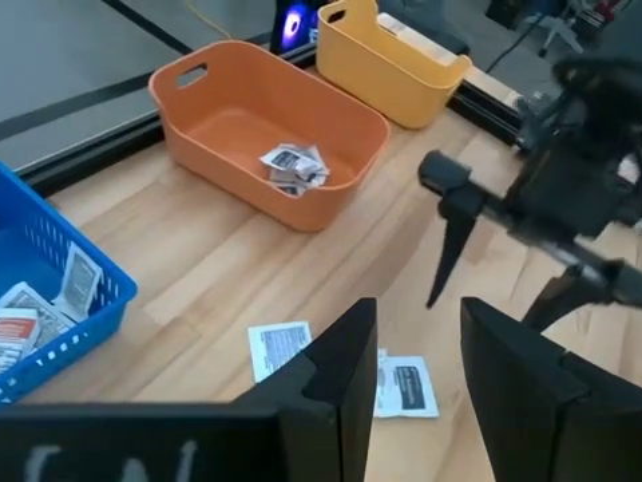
Prompt: In image terms, is the small white packet @ x=82, y=273 left of the end effector? (Y/N)
Response: Y

Prompt: What distance lies between the blue plastic basket @ x=14, y=234 and the tips of the gripper? Report lengths in centimetres.
Response: 36.0 centimeters

Prompt: Is the orange bin @ x=254, y=106 to the gripper's left or to its right?
Response: Left

Prompt: How much further along its pointing direction must the tool tip go to reach the level of the orange bin @ x=254, y=106? Report lengths in centimetres.
Response: 41.7 centimeters

